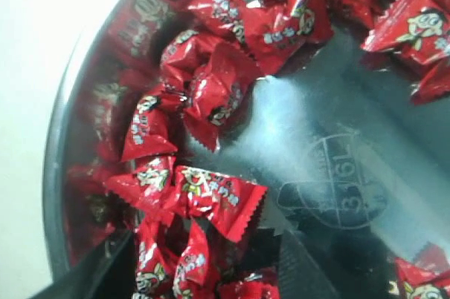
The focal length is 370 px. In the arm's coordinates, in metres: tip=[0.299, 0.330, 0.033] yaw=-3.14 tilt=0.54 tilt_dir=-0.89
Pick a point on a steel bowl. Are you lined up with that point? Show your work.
Steel bowl: pixel (331, 182)
Going straight down, the gripper lands at: (230, 243)
Gap right in the image ~ 0.037 m
Gap up in the image ~ 0.025 m
Image right, in the arm's axes = (cos(yaw), sin(yaw)) = (cos(-3.14), sin(-3.14)) = (-1.000, -0.002)
Image up, in the arm's axes = (-sin(yaw), cos(yaw)) = (0.002, -1.000)
Move = gap right * image right + gap up * image up = 0.037 * (-1.000, -0.002) + 0.025 * (0.002, -1.000) = (-0.037, -0.025) m
Target = tip + move = (0.299, 0.330) + (-0.037, -0.025) = (0.262, 0.305) m
Distance to move = sqrt((-0.037)**2 + (-0.025)**2) = 0.045 m
Lined up (within 0.02 m)? 0.045 >= 0.02, so no
